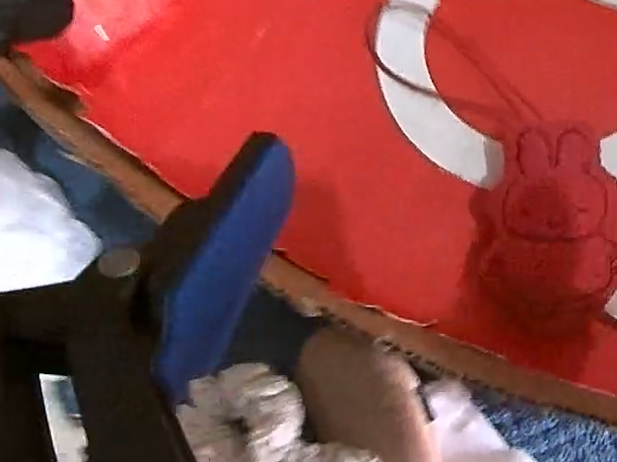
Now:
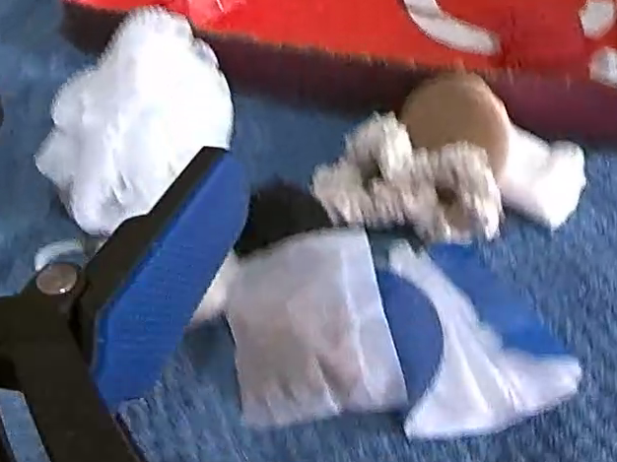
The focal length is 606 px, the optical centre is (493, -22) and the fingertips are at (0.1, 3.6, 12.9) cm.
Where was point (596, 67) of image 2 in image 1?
[615, 306]
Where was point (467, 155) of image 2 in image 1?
out of view
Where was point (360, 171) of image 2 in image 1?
[228, 425]
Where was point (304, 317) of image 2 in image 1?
out of view
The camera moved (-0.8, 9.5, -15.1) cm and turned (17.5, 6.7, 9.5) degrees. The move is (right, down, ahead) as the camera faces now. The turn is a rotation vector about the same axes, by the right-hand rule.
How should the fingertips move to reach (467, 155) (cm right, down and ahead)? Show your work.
In image 1: out of view, so can't triangulate
Estimated depth ≈ 21.3 cm
Right of the camera ≈ -0.9 cm
Down from the camera ≈ 6.4 cm
From the fingertips = (right, down, depth) - fingertips = (-0.9, 6.4, 21.3) - (0.1, 3.6, 12.9) = (-1.0, 2.8, 8.4) cm
Would closing now pinch that exact spot? no
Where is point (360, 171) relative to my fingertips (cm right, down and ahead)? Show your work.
In image 1: (228, 425)
Lens distortion: too large to triangulate
Estimated depth ≈ 23.1 cm
Right of the camera ≈ -5.4 cm
Down from the camera ≈ 7.8 cm
From the fingertips = (right, down, depth) - fingertips = (-5.4, 7.8, 23.1) - (0.1, 3.6, 12.9) = (-5.5, 4.2, 10.2) cm
Would closing now pinch that exact spot? no
